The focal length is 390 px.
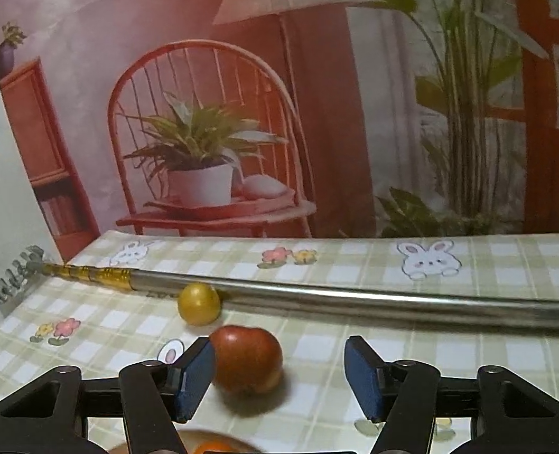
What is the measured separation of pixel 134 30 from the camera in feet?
2.150

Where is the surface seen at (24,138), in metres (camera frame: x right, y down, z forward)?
(-0.641, -0.234, 0.832)

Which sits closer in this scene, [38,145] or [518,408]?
[518,408]

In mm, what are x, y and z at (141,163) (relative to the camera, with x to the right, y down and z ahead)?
(-291, -137, 795)

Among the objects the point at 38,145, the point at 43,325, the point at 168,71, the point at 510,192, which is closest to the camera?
the point at 43,325

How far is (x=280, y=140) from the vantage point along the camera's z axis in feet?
2.303

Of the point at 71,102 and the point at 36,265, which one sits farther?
the point at 71,102

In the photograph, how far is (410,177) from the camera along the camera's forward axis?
0.667m

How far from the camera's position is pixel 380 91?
0.612 meters

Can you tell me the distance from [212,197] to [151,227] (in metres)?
0.182

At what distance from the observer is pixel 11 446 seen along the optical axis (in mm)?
48

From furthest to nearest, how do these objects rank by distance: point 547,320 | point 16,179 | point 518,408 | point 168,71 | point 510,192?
1. point 16,179
2. point 168,71
3. point 510,192
4. point 547,320
5. point 518,408

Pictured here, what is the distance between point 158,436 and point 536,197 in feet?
2.371

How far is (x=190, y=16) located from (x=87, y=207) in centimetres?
52.0

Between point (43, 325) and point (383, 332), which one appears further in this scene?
point (43, 325)

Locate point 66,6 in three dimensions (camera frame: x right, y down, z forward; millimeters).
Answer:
(-447, -477, 653)

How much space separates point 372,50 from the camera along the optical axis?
1.909 ft

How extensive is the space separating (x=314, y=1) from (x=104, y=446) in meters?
0.659

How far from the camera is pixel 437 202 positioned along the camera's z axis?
2.205 ft

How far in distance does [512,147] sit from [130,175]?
2.484 ft

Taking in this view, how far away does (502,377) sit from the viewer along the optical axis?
0.263ft

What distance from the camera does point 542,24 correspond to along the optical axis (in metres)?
0.471

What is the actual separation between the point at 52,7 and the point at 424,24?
0.743m
